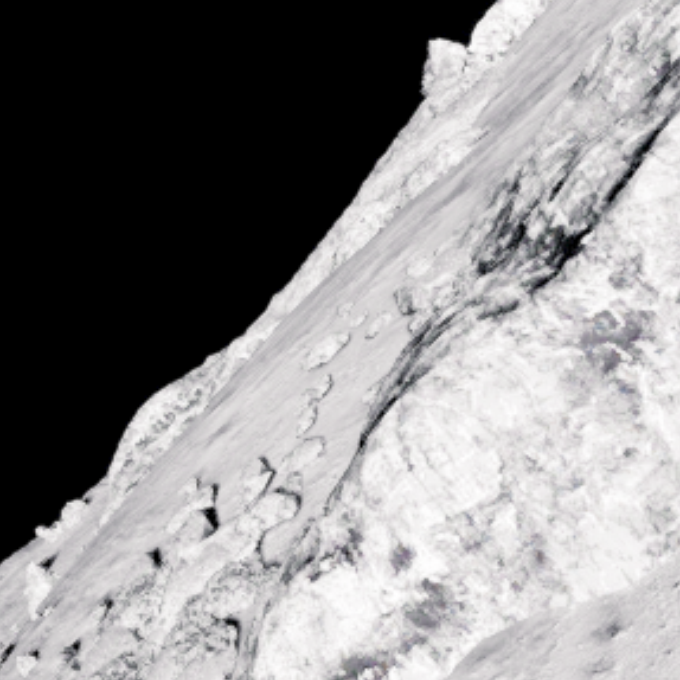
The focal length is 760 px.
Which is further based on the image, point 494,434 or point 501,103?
point 501,103

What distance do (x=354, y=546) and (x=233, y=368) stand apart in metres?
18.0

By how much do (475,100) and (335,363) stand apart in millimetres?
13972

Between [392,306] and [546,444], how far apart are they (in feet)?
28.5

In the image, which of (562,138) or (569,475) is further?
(562,138)

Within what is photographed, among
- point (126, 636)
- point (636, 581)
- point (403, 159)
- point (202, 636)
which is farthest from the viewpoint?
point (403, 159)

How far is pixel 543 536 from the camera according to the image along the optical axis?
7450 mm

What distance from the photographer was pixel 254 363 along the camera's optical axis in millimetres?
22105

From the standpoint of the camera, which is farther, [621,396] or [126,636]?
[126,636]

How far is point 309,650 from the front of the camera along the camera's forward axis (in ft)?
26.6

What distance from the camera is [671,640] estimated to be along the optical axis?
629 centimetres

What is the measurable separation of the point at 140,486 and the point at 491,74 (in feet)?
61.5

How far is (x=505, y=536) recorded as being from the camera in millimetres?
7644

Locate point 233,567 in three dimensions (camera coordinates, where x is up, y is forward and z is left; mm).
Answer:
(-3650, 11710, 1722)

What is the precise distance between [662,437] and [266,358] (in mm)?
14551

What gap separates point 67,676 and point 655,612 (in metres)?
10.2

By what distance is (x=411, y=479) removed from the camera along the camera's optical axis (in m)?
7.98

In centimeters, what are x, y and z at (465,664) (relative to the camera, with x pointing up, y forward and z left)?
(-331, 749, -126)

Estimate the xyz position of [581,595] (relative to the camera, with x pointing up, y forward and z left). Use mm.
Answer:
(-2475, 7192, -2294)

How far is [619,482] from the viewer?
730 cm

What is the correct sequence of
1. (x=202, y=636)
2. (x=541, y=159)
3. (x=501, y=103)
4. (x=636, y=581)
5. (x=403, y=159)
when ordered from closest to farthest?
(x=636, y=581) < (x=202, y=636) < (x=541, y=159) < (x=501, y=103) < (x=403, y=159)

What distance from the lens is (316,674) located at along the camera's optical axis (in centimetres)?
799

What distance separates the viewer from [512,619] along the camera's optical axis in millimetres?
7522
